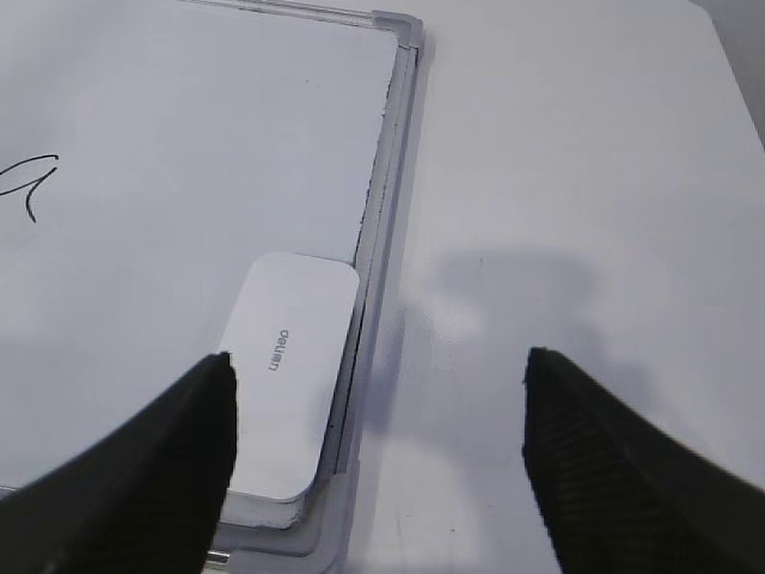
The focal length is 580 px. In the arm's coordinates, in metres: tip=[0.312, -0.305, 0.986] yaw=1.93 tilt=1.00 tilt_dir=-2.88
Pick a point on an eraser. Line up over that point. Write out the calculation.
Eraser: pixel (289, 371)
Spot straight below the gripper: (314, 530)
Offset right in the image ~ -0.017 m
Offset up in the image ~ 0.068 m
Image right, in the arm's axes = (cos(yaw), sin(yaw)) = (cos(1.93), sin(1.93)) = (-0.352, 0.936)
Image up, in the arm's axes = (-sin(yaw), cos(yaw)) = (-0.936, -0.352)
Move = offset right * image right + offset up * image up = -0.017 * (-0.352, 0.936) + 0.068 * (-0.936, -0.352) = (-0.058, -0.040) m
Goal = tip + move = (0.312, -0.305) + (-0.058, -0.040) = (0.254, -0.345) m
Length of the move = sqrt((-0.058)**2 + (-0.040)**2) = 0.070 m
Lined up before moving (within 0.02 m)? 0.070 >= 0.02, so no
